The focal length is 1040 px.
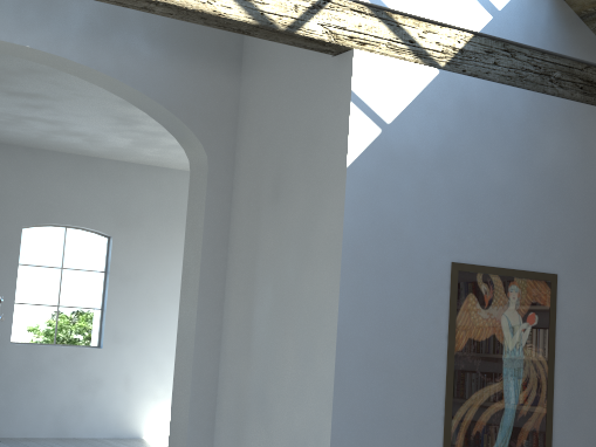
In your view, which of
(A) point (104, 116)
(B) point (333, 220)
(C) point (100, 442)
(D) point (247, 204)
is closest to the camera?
(B) point (333, 220)

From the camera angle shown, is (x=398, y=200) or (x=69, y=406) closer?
(x=398, y=200)

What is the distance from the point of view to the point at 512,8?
568 centimetres

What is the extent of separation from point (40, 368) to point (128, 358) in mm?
935

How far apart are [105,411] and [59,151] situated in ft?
9.08

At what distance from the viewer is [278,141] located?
18.8ft

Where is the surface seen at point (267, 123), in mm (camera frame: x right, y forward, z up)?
(-171, 5876, 567)

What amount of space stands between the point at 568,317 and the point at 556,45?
1545 millimetres

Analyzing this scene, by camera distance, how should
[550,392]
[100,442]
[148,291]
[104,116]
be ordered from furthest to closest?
[148,291] → [100,442] → [104,116] → [550,392]

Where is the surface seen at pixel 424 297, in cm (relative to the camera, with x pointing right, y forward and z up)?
(64, 525, -38)

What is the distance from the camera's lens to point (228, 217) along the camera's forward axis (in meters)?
6.15

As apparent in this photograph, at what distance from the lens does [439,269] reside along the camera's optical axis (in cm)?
531

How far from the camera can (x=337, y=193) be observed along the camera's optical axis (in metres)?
5.12

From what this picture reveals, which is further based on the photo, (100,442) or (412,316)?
(100,442)

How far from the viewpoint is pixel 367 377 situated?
5047mm

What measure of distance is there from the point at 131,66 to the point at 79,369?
5.71 metres

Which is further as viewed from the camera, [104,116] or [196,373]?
[104,116]

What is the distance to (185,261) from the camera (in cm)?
624

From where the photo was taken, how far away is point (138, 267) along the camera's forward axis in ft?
37.1

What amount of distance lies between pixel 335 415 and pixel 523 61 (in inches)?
88.6

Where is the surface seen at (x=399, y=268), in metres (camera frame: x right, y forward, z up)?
(0.51, 5.19, -0.23)

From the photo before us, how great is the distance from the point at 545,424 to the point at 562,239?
1021 mm

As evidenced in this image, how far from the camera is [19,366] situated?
10629 mm
